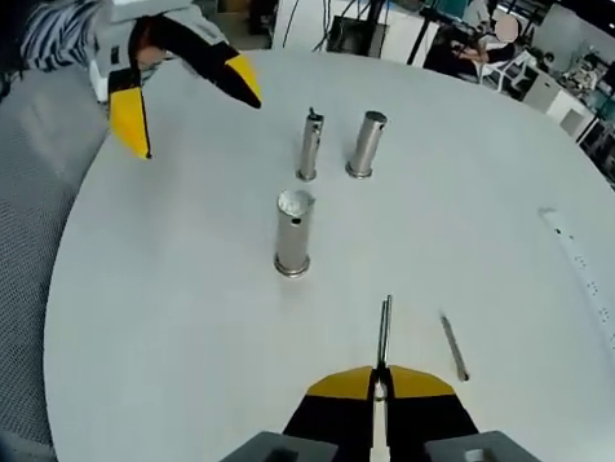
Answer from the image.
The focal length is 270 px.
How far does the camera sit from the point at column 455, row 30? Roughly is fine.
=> Somewhere near 188 cm.
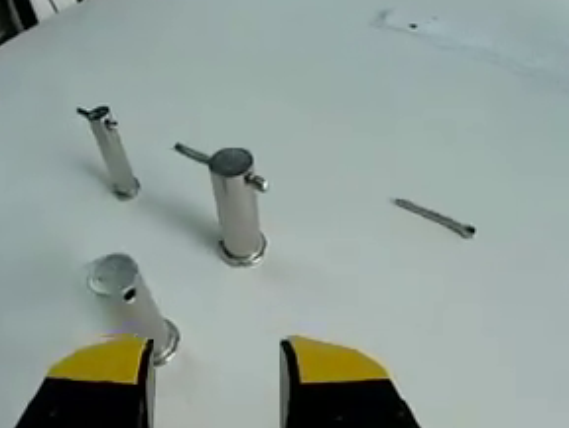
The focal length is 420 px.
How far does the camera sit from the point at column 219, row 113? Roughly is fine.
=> Somewhere near 31 cm.
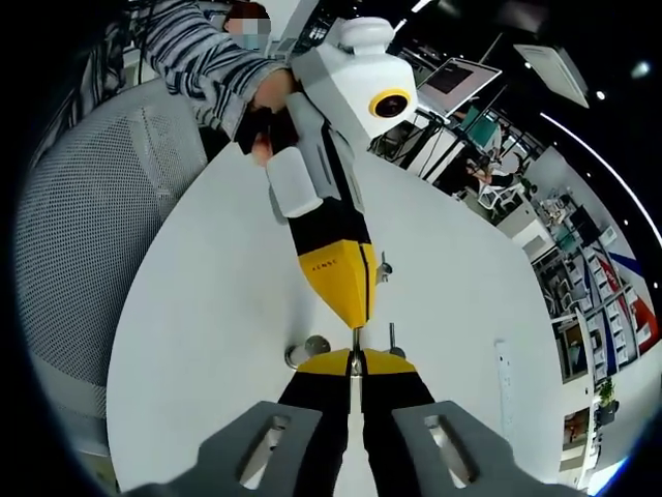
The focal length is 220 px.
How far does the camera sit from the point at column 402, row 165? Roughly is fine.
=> Somewhere near 81 cm.
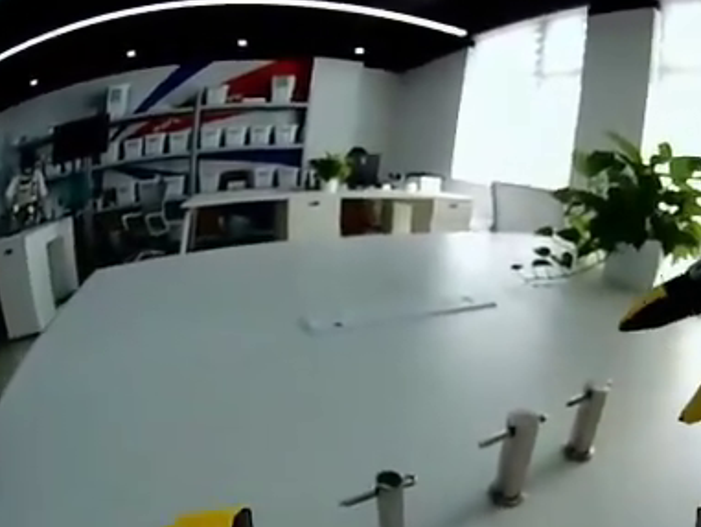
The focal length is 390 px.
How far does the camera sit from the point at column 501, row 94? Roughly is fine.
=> Somewhere near 371 cm.
